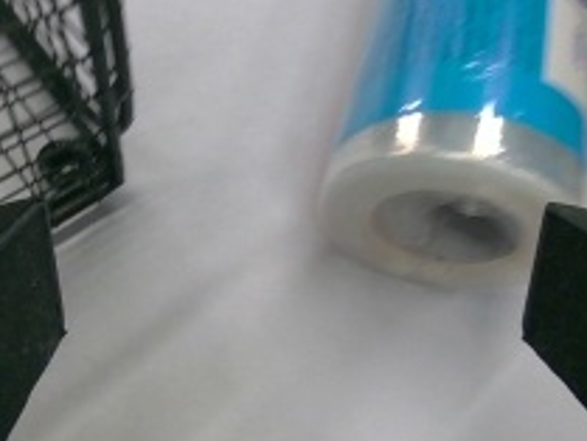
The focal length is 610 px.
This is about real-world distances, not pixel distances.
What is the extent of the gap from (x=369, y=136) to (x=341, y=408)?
70 millimetres

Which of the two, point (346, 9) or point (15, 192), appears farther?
point (346, 9)

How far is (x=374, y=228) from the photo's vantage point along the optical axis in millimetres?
155

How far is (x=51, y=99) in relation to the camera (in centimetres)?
17.5

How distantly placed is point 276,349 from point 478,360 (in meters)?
0.06

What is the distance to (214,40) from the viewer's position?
0.20 meters

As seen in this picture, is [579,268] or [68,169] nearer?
[579,268]

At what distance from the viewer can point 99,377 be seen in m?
0.15

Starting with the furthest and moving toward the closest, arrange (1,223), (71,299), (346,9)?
(346,9) > (71,299) > (1,223)

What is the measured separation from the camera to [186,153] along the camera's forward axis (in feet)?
0.59

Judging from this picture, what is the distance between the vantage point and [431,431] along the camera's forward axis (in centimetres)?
15.8

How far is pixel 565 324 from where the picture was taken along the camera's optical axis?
0.316 ft

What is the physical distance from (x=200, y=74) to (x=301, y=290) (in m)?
0.08

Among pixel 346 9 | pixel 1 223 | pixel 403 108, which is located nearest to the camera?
pixel 1 223

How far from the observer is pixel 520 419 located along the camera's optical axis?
6.43 inches

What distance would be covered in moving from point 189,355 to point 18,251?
76mm

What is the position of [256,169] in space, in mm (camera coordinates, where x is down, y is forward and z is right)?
(-15, 180, -11)

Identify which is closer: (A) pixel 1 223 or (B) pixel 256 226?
(A) pixel 1 223

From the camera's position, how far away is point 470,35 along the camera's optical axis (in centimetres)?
13.9

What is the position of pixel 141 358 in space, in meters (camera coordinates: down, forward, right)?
(0.035, 0.152, -0.039)

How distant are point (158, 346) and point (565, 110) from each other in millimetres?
109

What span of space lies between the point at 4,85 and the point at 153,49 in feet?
0.15

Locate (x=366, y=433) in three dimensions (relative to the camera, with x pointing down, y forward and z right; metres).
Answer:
(0.054, 0.154, 0.018)
